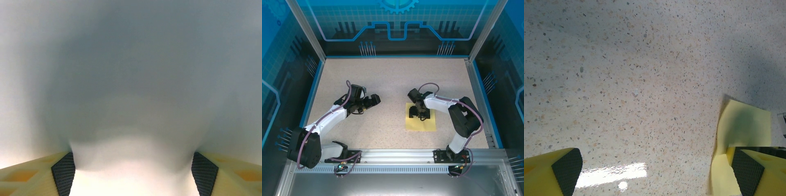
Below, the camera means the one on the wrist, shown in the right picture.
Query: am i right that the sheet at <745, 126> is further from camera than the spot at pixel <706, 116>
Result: Yes.
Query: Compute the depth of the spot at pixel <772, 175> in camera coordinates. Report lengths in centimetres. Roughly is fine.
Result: The spot at pixel <772, 175> lies at roughly 6 cm from the camera.
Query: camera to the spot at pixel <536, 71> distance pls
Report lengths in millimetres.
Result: From where the picture was taken, the spot at pixel <536, 71> is about 137 mm away.
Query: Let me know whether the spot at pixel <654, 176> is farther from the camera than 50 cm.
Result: No.
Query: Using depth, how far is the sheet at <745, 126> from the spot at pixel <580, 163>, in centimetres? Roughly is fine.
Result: The Euclidean distance from the sheet at <745, 126> to the spot at pixel <580, 163> measures 34 cm.
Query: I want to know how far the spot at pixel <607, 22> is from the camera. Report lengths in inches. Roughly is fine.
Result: The distance between the lens and the spot at pixel <607, 22> is 7 in.
